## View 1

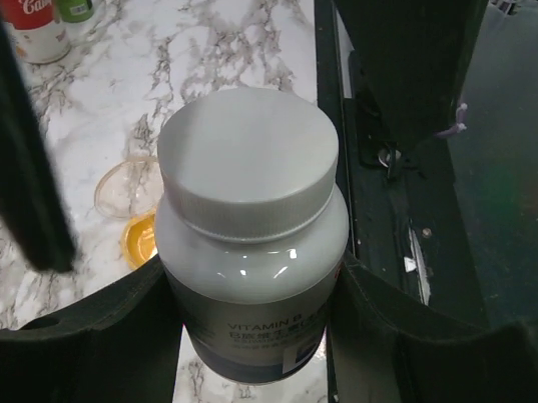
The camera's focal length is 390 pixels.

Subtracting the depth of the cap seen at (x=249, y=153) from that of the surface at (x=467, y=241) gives 33.6 cm.
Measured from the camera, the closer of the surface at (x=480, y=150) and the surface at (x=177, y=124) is the surface at (x=177, y=124).
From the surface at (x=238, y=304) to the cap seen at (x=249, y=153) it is 3.5 cm.
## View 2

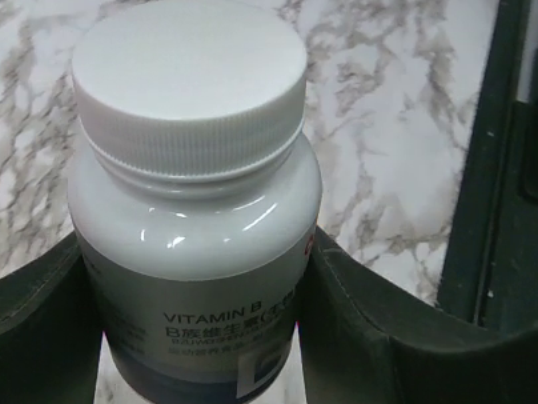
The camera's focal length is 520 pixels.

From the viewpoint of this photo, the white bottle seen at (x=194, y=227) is 8.5 cm away.
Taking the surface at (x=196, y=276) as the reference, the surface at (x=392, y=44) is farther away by 43.7 cm.
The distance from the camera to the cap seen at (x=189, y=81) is 7.7 cm.
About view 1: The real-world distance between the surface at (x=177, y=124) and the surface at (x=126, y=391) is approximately 5.9 cm.
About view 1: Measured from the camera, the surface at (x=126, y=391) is 8.5 cm away.
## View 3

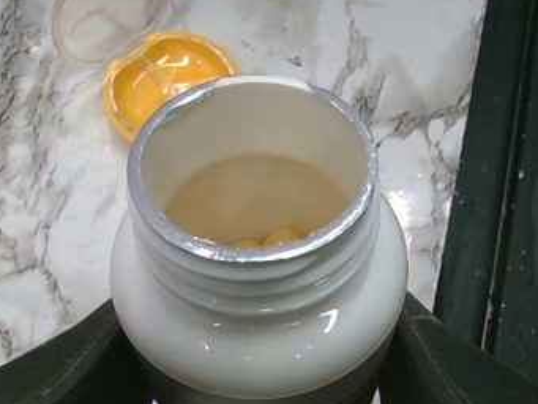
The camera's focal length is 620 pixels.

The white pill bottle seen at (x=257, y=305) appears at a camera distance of 8.5 cm.
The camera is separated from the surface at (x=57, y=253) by 31.8 cm.
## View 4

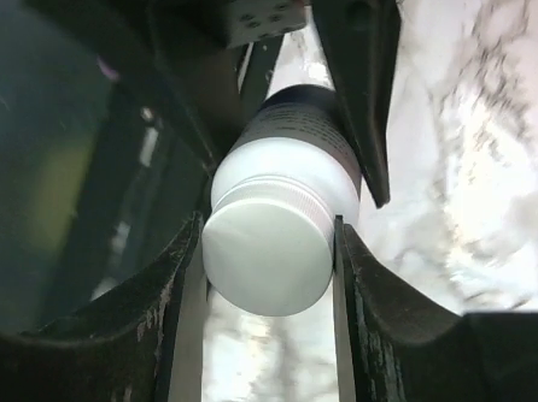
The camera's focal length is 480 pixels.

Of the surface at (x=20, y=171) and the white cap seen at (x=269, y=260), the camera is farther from the surface at (x=20, y=171).
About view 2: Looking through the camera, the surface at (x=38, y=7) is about 48.3 cm away.
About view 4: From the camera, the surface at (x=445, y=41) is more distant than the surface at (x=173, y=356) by 31.7 cm.
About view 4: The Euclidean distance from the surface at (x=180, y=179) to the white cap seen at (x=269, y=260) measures 32.3 cm.
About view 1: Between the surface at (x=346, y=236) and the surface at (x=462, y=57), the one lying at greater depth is the surface at (x=346, y=236).
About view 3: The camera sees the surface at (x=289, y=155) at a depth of 10.5 cm.
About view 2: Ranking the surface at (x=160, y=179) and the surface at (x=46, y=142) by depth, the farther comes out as the surface at (x=46, y=142).
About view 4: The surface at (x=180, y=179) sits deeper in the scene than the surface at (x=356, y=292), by 35.1 cm.
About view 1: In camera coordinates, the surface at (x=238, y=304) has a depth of 8.9 cm.
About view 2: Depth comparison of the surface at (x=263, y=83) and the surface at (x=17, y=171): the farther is the surface at (x=17, y=171).
